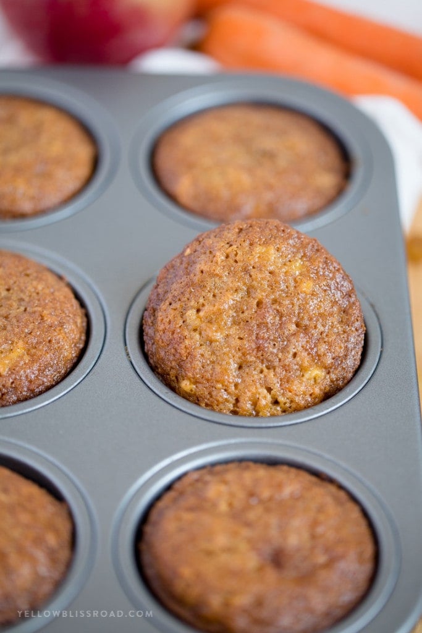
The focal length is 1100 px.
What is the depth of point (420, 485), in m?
0.32
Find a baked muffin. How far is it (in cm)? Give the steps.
Location: (253, 320)
Edge pixels: (145, 316), (363, 326)
Span in pixels = sqrt((363 - 145)^2 + (326 - 316)^2) = 218 px
Physical span: about 6.8 cm
Depth = focal length * physical span / span in pixels = 1100 * 6.8 / 218 = 34.3 cm
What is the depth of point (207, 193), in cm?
41.4
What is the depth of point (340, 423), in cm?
33.0
